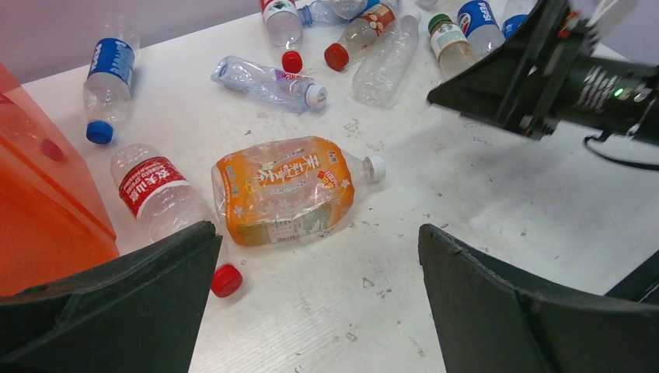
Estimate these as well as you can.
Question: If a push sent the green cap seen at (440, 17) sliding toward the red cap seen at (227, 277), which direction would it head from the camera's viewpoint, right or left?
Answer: Left

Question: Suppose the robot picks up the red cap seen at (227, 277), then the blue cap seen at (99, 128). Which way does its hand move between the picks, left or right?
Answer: Left

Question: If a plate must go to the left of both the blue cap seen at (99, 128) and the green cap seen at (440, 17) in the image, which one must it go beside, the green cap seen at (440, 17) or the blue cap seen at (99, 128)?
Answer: The blue cap

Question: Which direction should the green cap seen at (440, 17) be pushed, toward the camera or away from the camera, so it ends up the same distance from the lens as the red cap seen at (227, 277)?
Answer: Toward the camera

